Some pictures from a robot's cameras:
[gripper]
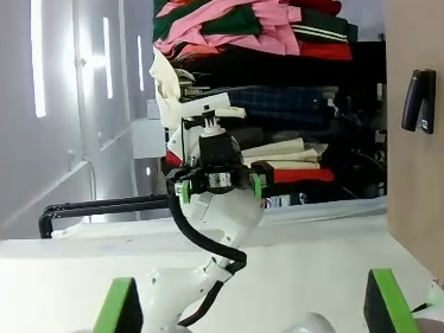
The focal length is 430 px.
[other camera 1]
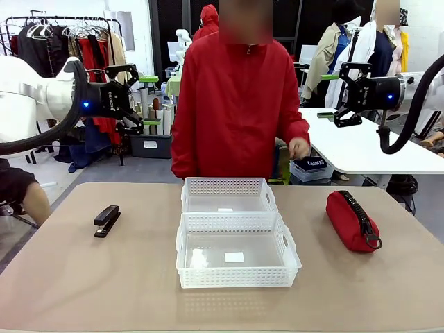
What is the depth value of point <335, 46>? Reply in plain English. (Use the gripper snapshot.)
The camera is 1.75 m from point <335, 46>.

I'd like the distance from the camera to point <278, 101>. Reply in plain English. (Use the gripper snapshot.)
I'd say 1.86 m.

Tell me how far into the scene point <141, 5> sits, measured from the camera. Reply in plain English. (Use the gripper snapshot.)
The camera is 6.16 m from point <141, 5>.

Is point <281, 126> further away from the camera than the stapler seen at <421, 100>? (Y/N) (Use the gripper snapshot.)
Y

